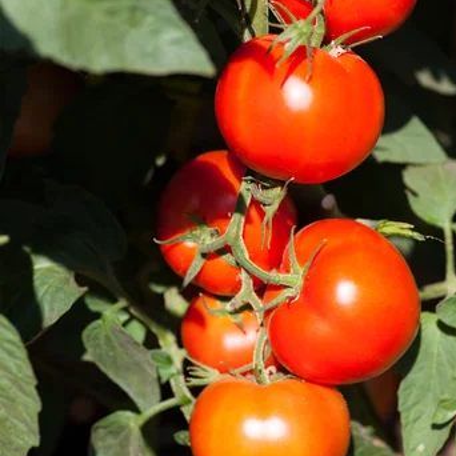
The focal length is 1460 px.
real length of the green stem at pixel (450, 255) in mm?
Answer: The estimated length of the green stem at pixel (450, 255) is 30 mm.
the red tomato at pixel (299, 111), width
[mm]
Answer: Width-wise, the red tomato at pixel (299, 111) comes in at 63 mm.
